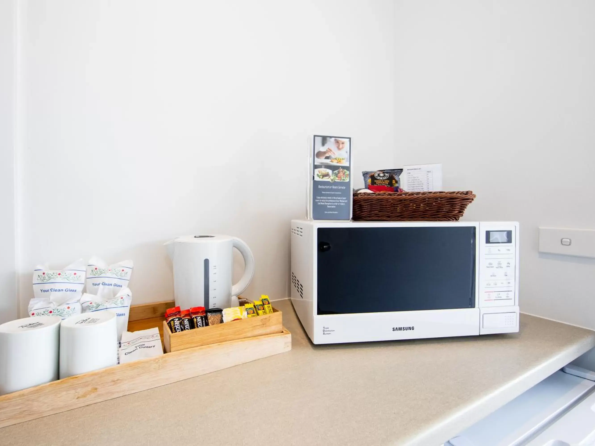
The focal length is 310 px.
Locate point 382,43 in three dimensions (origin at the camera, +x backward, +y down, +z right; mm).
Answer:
(-1327, -775, 366)

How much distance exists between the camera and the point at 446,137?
117cm

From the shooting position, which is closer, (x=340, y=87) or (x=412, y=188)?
(x=412, y=188)

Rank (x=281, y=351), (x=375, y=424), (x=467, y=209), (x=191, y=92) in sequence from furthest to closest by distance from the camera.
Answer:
(x=467, y=209)
(x=191, y=92)
(x=281, y=351)
(x=375, y=424)

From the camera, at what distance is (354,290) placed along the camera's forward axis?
2.41 feet

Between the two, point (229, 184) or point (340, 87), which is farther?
point (340, 87)

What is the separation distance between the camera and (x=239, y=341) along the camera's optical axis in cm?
66

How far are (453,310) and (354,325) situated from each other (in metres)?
0.25

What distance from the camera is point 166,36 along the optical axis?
2.93 feet

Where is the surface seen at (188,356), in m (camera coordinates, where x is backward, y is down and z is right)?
(-0.60, 0.26, -0.22)

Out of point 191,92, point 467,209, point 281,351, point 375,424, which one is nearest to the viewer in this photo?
point 375,424

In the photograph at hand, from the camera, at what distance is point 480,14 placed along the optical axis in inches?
41.9

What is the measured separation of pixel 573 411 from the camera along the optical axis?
0.66 m

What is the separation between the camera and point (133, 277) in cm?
87

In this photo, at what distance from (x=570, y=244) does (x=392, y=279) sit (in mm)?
542

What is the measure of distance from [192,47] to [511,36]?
3.29 ft

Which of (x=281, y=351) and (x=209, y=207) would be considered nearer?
(x=281, y=351)

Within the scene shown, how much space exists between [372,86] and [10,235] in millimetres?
1307

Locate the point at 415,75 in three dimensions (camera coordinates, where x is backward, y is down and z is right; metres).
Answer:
(-1.28, -0.61, 0.49)

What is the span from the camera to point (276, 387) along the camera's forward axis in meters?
0.57

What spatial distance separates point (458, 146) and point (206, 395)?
1.12 m

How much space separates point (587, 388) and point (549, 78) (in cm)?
84

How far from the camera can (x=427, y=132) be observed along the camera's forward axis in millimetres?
1233
